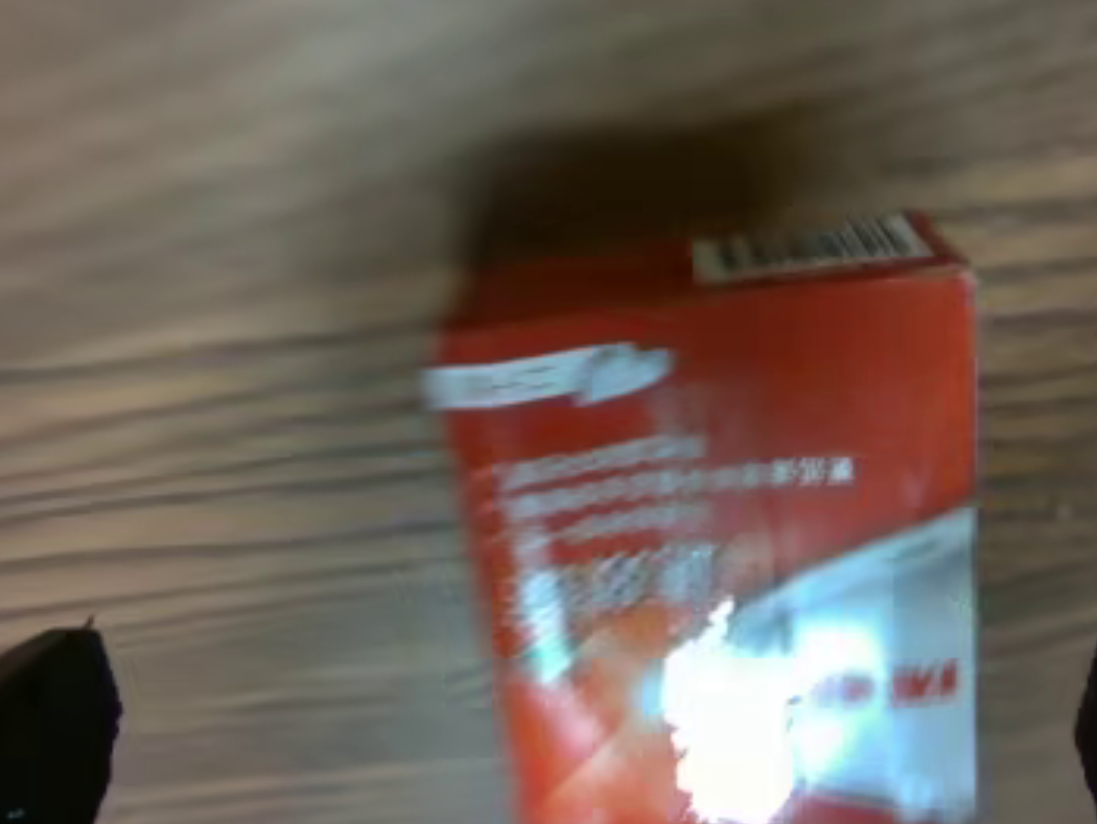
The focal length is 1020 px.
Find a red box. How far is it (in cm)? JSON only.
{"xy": [700, 393], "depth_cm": 12.9}
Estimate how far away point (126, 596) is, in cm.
17.6
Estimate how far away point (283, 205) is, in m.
0.153
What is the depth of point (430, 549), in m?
0.171
